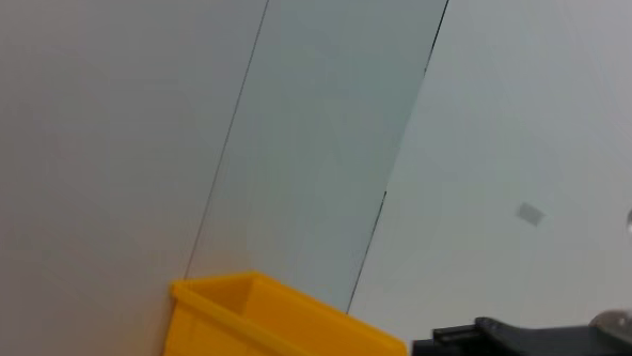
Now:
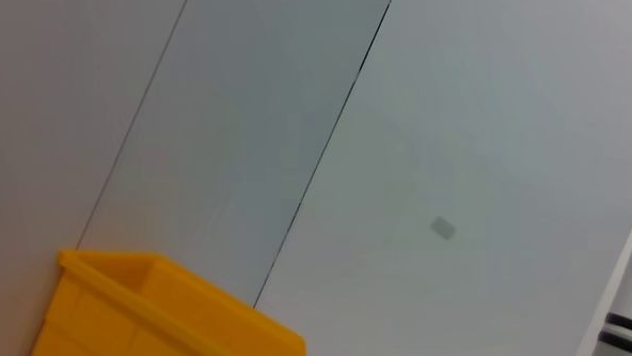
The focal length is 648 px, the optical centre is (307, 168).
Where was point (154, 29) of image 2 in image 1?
[231, 69]
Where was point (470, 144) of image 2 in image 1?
[548, 127]
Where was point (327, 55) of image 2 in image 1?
[392, 57]
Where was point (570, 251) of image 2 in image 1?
out of view
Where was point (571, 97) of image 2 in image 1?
out of view
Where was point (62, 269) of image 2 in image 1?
[175, 300]
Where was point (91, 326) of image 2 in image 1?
[207, 350]
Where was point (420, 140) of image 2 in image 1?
[495, 128]
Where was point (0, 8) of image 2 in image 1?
[99, 79]
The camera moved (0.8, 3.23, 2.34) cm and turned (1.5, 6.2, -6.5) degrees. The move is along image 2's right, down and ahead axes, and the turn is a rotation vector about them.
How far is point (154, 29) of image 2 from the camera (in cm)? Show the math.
In image 1: (231, 69)
Lens distortion: small
Without the rotation = (231, 69) rotated by (-1.5, -6.2, 6.5) degrees = (170, 73)
Shift in y = 73 − 29 = 44 px
Pixels from centre = 73 − 168 = -95 px
Depth = (focal length × move down − pixels from centre × move ahead) / shift = (648 × 3.23 − (-95) × 2.34) / 44 = (2093.04 − (-222.3)) / 44 = 2315.34 / 44 = 52.6 cm
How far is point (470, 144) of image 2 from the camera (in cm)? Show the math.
In image 1: (548, 127)
Lens distortion: small
Without the rotation = (548, 127) rotated by (-1.5, -6.2, 6.5) degrees = (473, 168)
Shift in y = 168 − 144 = 24 px
Pixels from centre = 168 − 168 = 0 px
Depth = (focal length × move down − pixels from centre × move ahead) / shift = (648 × 3.23 − 0 × 2.34) / 24 = (2093.04 − 0) / 24 = 2093.04 / 24 = 87.2 cm
